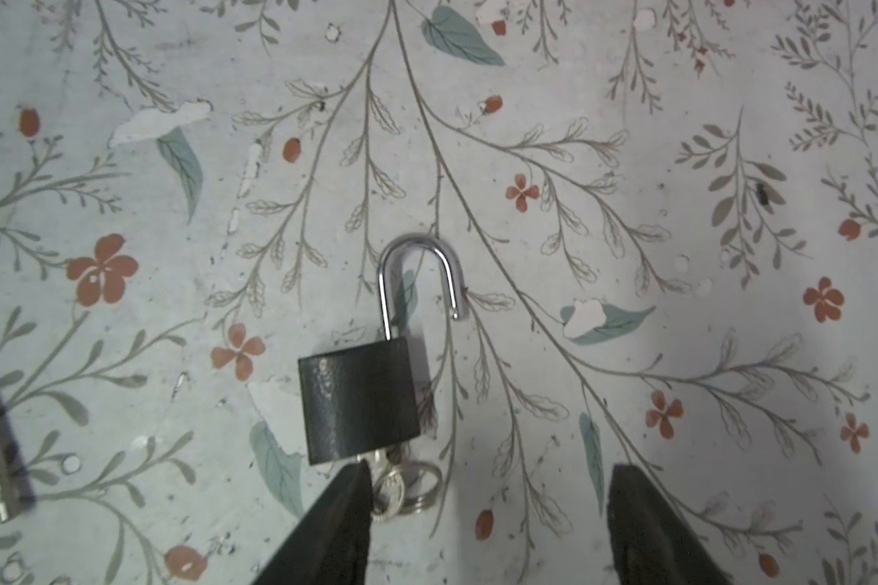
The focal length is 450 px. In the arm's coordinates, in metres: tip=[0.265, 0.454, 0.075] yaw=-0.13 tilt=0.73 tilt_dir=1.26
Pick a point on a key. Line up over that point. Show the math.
Key: pixel (403, 487)
Where the gripper would land: (460, 442)
Error right in the image ≈ -0.018 m
Error up in the image ≈ -0.011 m
Image right, in the arm's axes = (cos(yaw), sin(yaw)) = (cos(-0.13), sin(-0.13)) = (0.992, -0.130)
Image up, in the arm's axes = (-sin(yaw), cos(yaw)) = (0.130, 0.992)
Move = error right × image right + error up × image up = -0.018 × (0.992, -0.130) + (-0.011) × (0.130, 0.992) = (-0.019, -0.009) m
New position = tip + move = (0.265, 0.454) + (-0.019, -0.009) = (0.246, 0.445) m
Length of the move = √((-0.019)² + (-0.009)²) = 0.021 m
Lined up before the move (within 0.02 m)? 0.021 ≥ 0.02, so no
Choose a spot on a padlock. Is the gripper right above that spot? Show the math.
Padlock: pixel (357, 393)
Where the gripper would land: (460, 442)
Error right in the image ≈ -0.032 m
Error up in the image ≈ 0.015 m
Image right, in the arm's axes = (cos(yaw), sin(yaw)) = (cos(-0.13), sin(-0.13)) = (0.992, -0.130)
Image up, in the arm's axes = (-sin(yaw), cos(yaw)) = (0.130, 0.992)
Move = error right × image right + error up × image up = -0.032 × (0.992, -0.130) + 0.015 × (0.130, 0.992) = (-0.030, 0.019) m
New position = tip + move = (0.265, 0.454) + (-0.030, 0.019) = (0.235, 0.473) m
Length of the move = √((-0.030)² + 0.019²) = 0.036 m
Lined up (within 0.02 m)? 0.036 ≥ 0.02, so no
